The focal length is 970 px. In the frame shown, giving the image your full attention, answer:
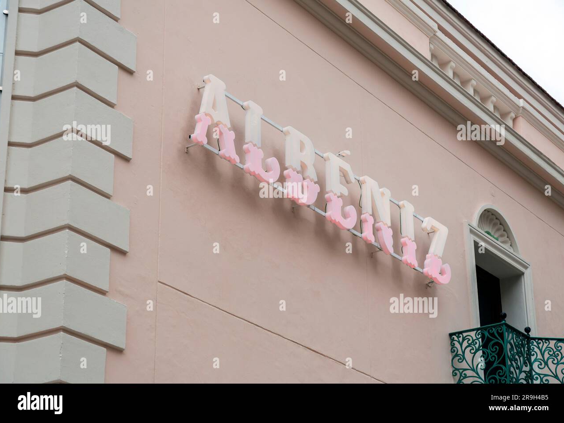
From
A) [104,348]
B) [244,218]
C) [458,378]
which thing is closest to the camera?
[104,348]

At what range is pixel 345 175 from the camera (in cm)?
1268

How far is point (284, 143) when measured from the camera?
12117mm

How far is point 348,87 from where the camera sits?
13.9 meters

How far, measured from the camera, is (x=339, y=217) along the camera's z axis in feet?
39.9

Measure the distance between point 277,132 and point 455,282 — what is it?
418 cm

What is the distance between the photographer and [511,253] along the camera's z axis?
16136mm

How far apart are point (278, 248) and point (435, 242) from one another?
330 cm

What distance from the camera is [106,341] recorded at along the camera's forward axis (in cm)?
894

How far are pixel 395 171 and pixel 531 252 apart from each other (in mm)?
4055

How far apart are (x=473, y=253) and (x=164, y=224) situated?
6650 millimetres

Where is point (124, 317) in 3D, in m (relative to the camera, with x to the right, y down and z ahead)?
(-1.49, 1.00, 9.23)

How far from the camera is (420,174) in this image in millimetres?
14771

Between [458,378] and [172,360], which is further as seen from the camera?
[458,378]

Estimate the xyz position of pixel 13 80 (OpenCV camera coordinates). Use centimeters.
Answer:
(-269, -131, 976)

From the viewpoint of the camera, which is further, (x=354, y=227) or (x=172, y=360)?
(x=354, y=227)

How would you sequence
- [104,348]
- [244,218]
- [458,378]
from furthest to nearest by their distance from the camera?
[458,378], [244,218], [104,348]

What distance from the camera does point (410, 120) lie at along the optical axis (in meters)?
15.0

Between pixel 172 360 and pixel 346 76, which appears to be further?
pixel 346 76

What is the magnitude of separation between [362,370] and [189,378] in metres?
3.09

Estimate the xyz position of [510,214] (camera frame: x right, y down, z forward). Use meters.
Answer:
(3.92, 0.06, 16.73)

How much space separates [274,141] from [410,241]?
2.67 meters
